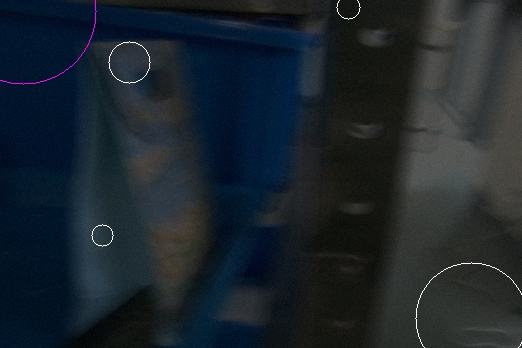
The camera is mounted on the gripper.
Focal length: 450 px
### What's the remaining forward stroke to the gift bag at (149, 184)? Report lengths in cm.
The approach-axis offset between the TCP and the gift bag at (149, 184) is 12.6 centimeters.

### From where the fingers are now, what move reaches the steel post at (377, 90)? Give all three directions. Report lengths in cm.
The TCP reaches the steel post at (377, 90) after a tool-frame translation of 2.6 centimeters to the right, 0.3 centimeters up and 15.6 centimeters forward.

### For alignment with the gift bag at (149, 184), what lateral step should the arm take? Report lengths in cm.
The horizontal offset in the image from the tool tip to the gift bag at (149, 184) is 9.1 centimeters to the left.

